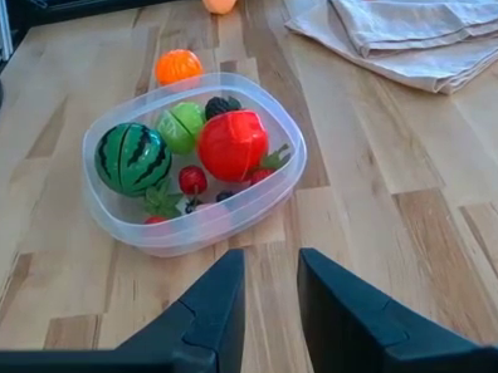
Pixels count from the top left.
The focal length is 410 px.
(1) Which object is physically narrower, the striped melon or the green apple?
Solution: the green apple
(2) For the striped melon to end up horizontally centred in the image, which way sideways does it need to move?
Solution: right
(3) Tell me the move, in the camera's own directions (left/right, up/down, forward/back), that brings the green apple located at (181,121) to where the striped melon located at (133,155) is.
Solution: left 32 mm / down 30 mm / back 24 mm
